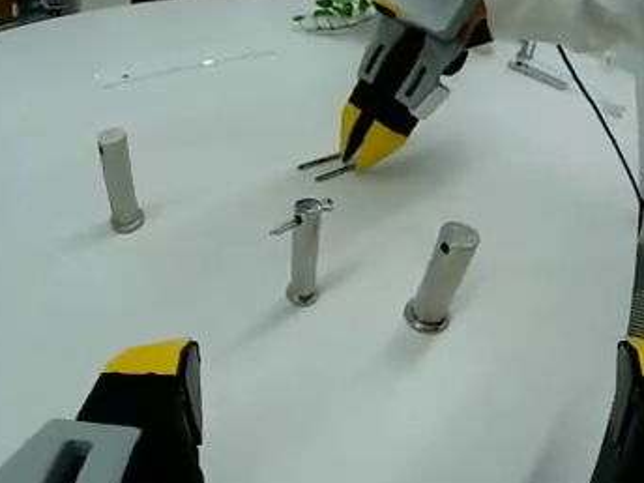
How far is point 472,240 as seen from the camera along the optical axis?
6.93 inches

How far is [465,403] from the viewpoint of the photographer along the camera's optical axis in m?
0.180

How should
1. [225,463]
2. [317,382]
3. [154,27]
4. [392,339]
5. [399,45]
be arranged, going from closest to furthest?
[225,463] → [317,382] → [392,339] → [399,45] → [154,27]

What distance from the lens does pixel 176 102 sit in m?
0.400

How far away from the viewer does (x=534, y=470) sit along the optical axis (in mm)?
148

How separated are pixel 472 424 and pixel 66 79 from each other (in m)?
0.570

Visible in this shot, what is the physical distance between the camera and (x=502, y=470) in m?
0.150

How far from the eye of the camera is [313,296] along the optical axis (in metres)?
0.227

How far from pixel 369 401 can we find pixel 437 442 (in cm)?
3.8

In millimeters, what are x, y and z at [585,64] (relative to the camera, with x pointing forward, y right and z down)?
(1091, 935, -620)

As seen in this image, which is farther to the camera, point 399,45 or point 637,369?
point 399,45

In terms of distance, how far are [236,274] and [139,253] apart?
6.6 centimetres

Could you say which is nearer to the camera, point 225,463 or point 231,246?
point 225,463

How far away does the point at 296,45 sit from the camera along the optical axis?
24.71 inches

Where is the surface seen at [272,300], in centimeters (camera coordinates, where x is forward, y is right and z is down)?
(22.2, -2.8, 3.4)

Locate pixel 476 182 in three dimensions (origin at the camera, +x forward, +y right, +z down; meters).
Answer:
(0.346, 0.143, -0.053)

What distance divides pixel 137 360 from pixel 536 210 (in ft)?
1.095

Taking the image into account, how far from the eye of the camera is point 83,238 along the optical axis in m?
0.234

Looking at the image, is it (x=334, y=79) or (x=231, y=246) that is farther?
(x=334, y=79)

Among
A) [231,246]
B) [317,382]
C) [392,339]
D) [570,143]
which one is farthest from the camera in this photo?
[570,143]

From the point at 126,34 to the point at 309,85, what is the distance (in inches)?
16.48

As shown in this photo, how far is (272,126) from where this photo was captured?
0.382m

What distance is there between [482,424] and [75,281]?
235 millimetres
